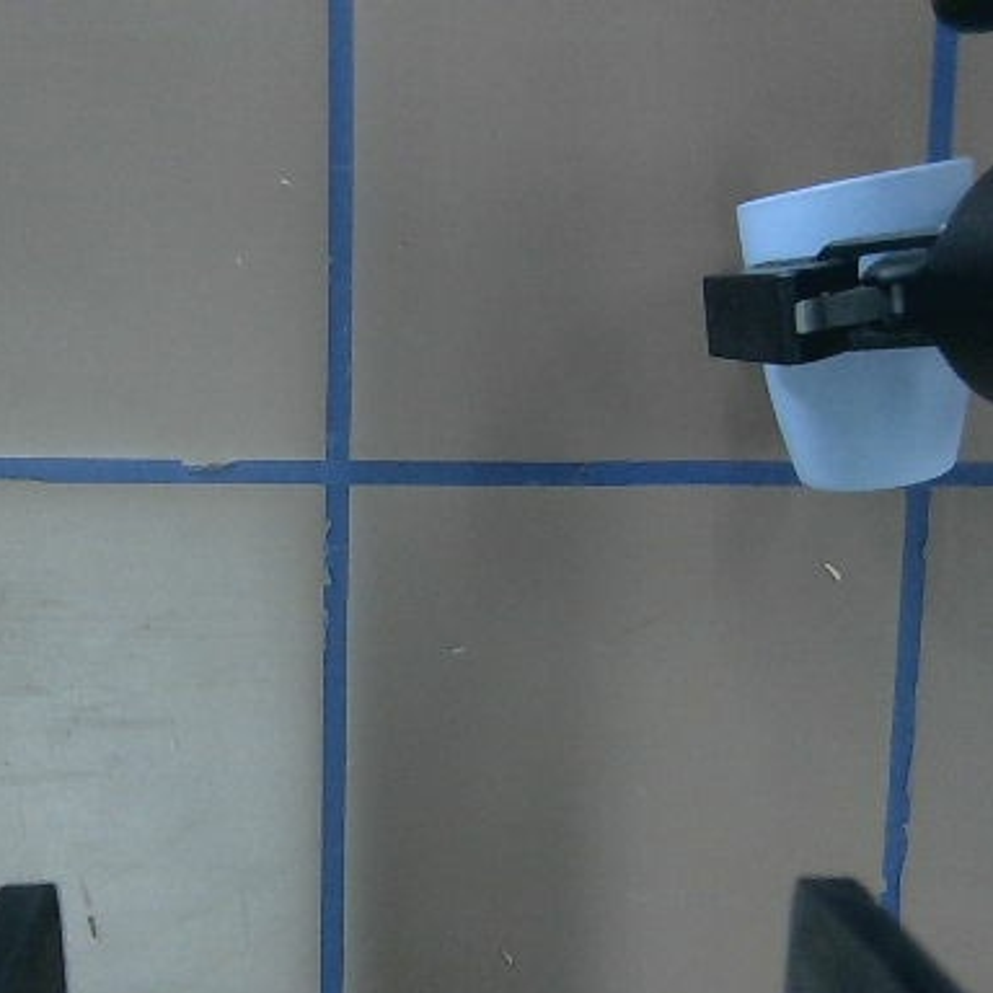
(1) Current distance from fingertips to the cup? Measure in inches. Tell me briefly.
Solution: 12.8 inches from the fingertips.
